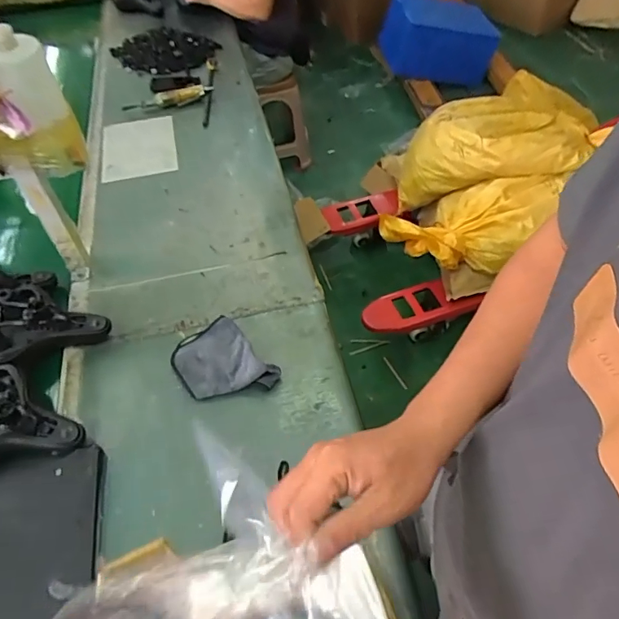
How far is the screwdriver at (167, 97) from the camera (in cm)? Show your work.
Edges: (121, 110), (213, 89)
Actual span parallel to the image plane ≈ 30.2 cm
Apparent span = √((213 - 121)² + (110 - 89)²) = 94 px
Focal length ≈ 480 px
Distance = focal length · actual span / apparent span = 480 · 30.2 / 94 = 154.2 cm
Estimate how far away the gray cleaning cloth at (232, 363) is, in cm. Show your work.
Edges: (185, 388), (251, 345)
Actual span parallel to the image plane ≈ 15.1 cm
Apparent span = √((251 - 185)² + (388 - 345)²) = 79 px
Distance = focal length · actual span / apparent span = 480 · 15.1 / 79 = 91.7 cm
